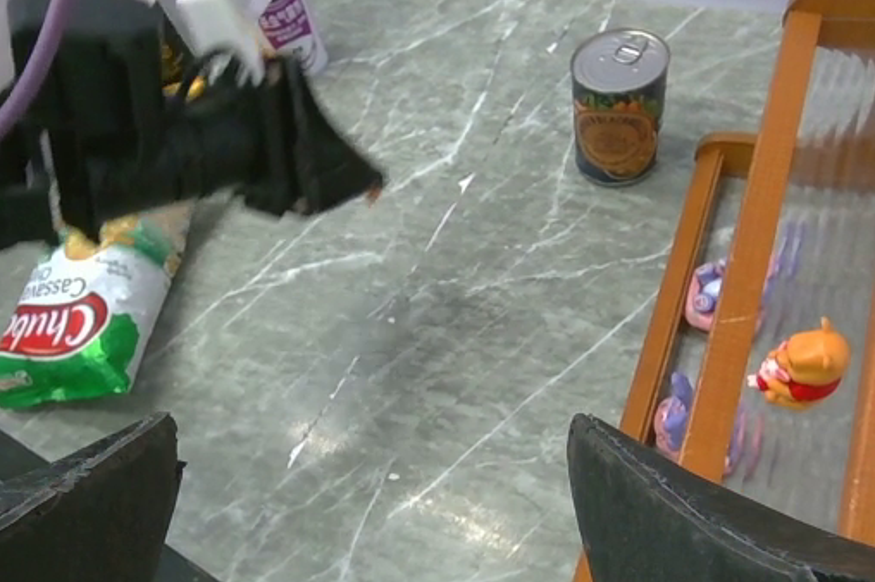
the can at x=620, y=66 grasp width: 7.0 centimetres.
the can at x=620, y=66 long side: 12.5 centimetres.
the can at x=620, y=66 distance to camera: 52.6 centimetres.
